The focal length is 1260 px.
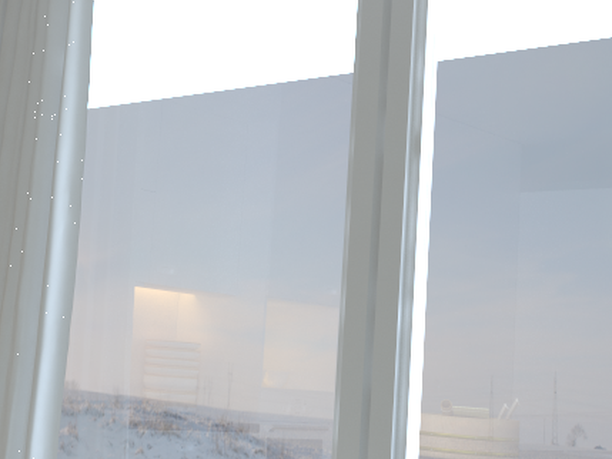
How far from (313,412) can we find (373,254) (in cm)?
42

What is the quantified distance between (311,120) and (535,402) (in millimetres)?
937

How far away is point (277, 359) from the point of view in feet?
10.6

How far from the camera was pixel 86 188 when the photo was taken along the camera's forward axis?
3768 mm

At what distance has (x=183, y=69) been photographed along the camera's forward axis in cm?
357

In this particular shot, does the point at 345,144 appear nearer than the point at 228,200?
Yes

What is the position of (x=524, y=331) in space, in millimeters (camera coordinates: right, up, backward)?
(468, -220, -2808)

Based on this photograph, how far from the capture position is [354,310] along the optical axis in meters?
3.05

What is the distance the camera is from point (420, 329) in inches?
117

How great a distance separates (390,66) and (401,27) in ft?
0.32

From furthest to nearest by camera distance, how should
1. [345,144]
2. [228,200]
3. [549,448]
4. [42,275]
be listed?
[42,275], [228,200], [345,144], [549,448]

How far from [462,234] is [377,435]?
1.65ft

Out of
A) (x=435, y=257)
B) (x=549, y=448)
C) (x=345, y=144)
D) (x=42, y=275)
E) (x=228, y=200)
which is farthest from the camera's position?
(x=42, y=275)

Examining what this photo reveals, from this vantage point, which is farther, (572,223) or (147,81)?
(147,81)

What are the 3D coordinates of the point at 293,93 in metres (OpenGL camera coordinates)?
(-0.03, 0.36, -3.31)

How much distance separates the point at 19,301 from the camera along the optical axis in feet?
11.8

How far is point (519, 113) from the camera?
9.46 feet

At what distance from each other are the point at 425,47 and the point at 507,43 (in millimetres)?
209

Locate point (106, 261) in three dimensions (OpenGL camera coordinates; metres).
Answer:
(-0.59, -0.09, -3.67)

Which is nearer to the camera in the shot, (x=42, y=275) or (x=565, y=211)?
(x=565, y=211)

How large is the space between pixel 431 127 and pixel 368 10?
0.35 m

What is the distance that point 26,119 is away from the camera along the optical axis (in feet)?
12.2

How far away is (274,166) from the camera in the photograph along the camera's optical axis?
10.9ft
